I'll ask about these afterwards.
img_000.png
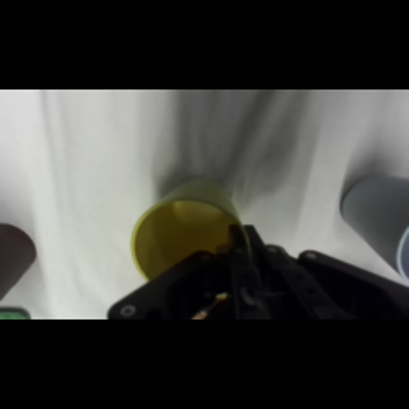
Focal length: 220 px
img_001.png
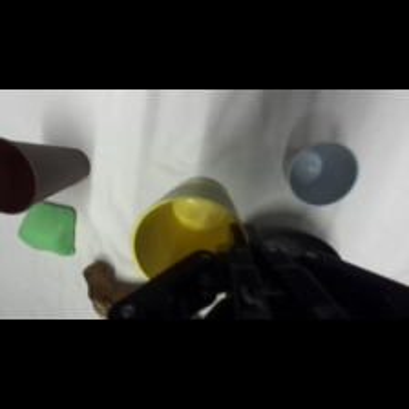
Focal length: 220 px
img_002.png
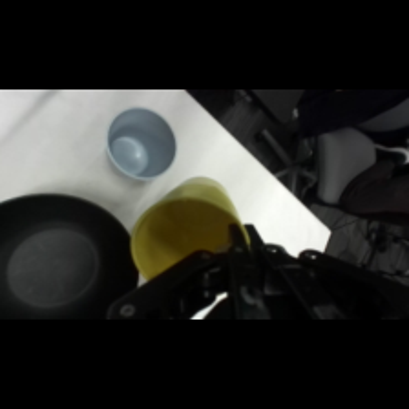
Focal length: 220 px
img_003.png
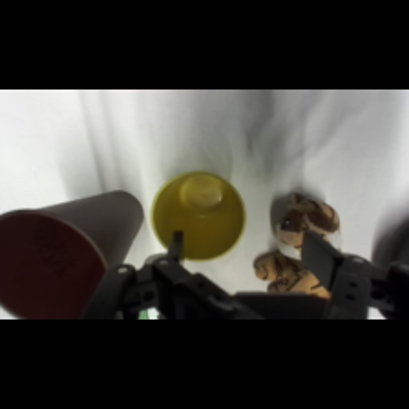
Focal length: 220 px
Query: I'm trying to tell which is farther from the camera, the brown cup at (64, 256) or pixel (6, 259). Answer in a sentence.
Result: The more distant is the brown cup at (64, 256).
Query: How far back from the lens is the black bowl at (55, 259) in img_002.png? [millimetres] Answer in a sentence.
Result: That's 263 millimetres.
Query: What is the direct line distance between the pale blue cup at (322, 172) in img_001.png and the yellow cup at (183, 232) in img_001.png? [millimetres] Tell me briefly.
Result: About 235 millimetres, straight-line.
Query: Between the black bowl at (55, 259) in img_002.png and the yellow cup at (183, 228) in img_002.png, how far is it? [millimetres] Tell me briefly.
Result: About 174 millimetres, straight-line.
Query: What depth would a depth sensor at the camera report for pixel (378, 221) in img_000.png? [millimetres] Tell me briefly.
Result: Depth: 167 millimetres.
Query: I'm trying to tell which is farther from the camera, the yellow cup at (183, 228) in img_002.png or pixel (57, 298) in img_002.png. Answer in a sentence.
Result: My answer is pixel (57, 298) in img_002.png.
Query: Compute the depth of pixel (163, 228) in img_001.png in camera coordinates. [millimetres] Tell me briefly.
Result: 186 millimetres or so.
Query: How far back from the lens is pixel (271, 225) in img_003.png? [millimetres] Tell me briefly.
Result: Estimated at 260 millimetres.
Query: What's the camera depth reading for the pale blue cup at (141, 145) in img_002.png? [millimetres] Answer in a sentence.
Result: The camera is 312 millimetres from the pale blue cup at (141, 145) in img_002.png.
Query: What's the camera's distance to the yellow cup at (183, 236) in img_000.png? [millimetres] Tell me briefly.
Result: About 201 millimetres.
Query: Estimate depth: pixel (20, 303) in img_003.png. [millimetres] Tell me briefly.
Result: About 165 millimetres.
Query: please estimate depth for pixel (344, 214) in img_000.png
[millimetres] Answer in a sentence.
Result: Its depth is about 216 millimetres.
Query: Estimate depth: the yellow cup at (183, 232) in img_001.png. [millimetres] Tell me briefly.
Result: Around 205 millimetres.
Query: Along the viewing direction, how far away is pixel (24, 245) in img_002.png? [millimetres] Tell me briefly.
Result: Roughly 249 millimetres from the viewpoint.
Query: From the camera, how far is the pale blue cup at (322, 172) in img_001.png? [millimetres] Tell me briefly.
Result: Close to 321 millimetres.
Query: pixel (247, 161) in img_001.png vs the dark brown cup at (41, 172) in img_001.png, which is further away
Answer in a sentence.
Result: Pixel (247, 161) in img_001.png is further.
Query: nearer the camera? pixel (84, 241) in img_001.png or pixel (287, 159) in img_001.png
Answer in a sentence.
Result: The closer one is pixel (287, 159) in img_001.png.
